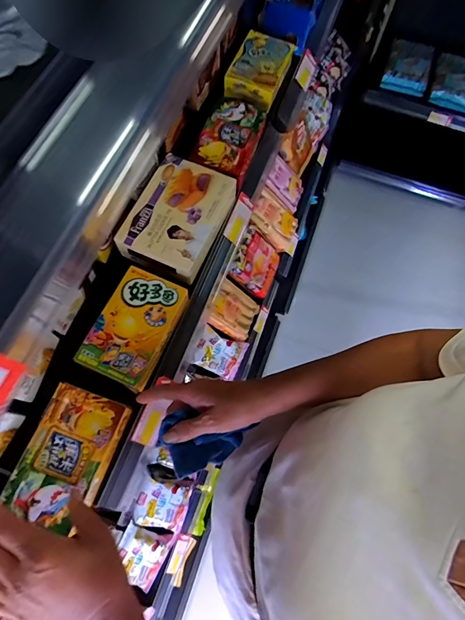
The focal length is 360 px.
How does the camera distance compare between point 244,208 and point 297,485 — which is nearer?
point 297,485

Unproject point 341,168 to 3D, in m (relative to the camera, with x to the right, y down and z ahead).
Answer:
(0.566, -0.740, 1.874)

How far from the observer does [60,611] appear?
0.295m

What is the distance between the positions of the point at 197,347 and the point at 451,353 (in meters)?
0.770

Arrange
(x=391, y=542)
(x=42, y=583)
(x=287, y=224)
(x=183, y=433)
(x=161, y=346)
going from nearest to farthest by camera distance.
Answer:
(x=391, y=542), (x=42, y=583), (x=183, y=433), (x=161, y=346), (x=287, y=224)

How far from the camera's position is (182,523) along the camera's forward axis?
93.4 cm

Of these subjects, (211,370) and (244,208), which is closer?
(244,208)

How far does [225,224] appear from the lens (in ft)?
1.919

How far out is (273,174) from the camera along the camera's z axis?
3.980 ft

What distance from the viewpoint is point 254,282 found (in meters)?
1.102

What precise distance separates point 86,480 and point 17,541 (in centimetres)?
10.5

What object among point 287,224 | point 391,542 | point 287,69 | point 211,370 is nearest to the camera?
point 391,542

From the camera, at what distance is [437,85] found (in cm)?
156.8

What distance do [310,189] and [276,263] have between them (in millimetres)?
516

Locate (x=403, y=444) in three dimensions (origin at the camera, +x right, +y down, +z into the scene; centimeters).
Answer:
(12.5, 9.8, 26.3)

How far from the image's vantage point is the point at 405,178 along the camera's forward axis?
1.863 metres

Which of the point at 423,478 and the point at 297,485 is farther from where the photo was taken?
the point at 297,485

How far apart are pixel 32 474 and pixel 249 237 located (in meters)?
0.834

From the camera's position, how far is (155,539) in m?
0.873

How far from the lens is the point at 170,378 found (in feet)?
1.693

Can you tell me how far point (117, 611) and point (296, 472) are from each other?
0.192m

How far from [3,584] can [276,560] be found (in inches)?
9.05

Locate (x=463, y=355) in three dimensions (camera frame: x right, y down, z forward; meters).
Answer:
(0.194, 0.039, 0.301)
